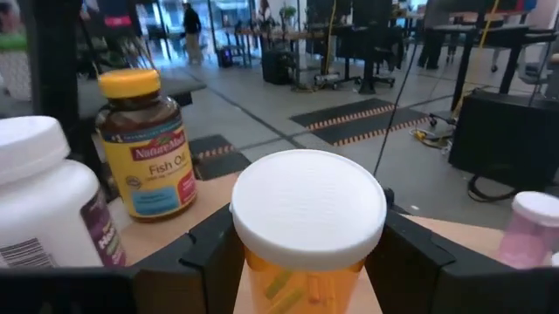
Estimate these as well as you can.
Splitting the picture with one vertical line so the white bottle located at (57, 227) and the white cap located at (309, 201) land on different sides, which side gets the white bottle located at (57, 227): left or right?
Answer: left
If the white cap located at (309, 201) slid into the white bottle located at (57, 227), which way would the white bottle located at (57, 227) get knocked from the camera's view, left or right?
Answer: left
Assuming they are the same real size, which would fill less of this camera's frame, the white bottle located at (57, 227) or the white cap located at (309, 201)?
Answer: the white bottle
